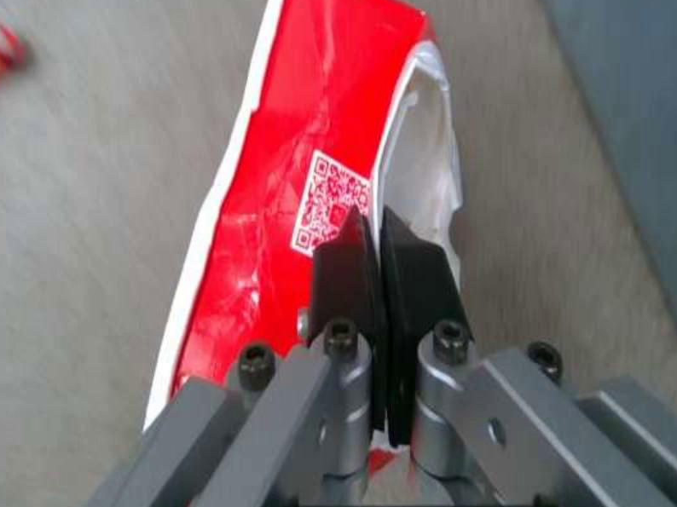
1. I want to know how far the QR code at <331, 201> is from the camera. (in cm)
~15.4 cm
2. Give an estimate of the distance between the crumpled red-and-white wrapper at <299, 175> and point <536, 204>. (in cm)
~19.9 cm
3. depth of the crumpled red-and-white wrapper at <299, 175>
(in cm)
~15.6 cm
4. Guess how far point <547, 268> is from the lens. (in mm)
~288 mm
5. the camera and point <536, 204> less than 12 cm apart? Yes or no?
No
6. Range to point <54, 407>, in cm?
~21.1 cm
